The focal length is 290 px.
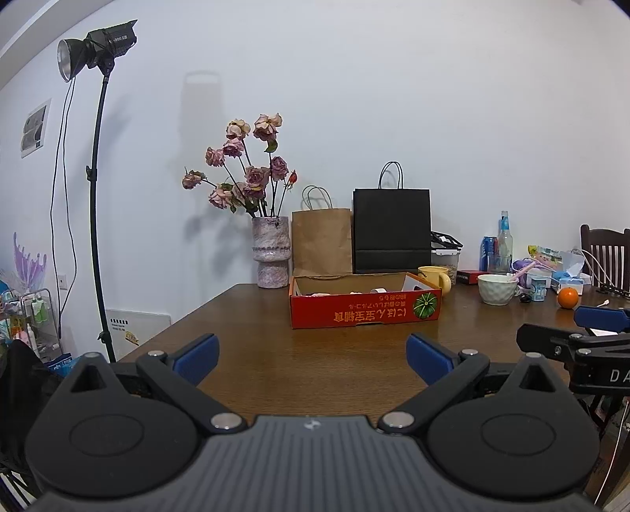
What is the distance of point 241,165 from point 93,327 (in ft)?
3.827

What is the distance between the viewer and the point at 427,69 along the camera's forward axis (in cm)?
91.4

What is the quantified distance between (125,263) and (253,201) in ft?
2.382

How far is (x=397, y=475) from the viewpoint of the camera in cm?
4.2

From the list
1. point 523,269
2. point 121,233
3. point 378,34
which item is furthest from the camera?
point 121,233

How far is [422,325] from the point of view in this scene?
570mm

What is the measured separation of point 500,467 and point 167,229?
1255 millimetres

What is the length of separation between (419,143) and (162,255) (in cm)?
111.2

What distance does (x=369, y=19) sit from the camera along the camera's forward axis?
901 millimetres

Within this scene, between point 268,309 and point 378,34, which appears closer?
point 268,309

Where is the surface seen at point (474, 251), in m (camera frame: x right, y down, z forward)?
(0.606, -0.042, 0.995)

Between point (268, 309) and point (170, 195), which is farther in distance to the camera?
point (170, 195)

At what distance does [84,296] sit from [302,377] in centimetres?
145.1

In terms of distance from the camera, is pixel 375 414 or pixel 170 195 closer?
pixel 375 414

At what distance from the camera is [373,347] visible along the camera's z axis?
18.98 inches

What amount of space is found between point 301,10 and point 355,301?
1224 millimetres

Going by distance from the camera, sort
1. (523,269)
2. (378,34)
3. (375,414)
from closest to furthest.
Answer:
(375,414), (523,269), (378,34)

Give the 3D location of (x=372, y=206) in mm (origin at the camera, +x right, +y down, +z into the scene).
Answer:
(186, -179, 911)

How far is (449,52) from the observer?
0.887m

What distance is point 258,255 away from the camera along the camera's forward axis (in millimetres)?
950

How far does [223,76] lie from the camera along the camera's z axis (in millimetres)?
994

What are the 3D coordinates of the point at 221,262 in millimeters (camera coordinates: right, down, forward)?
(-357, -3, 1097)

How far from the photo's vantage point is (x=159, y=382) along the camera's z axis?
0.238 feet
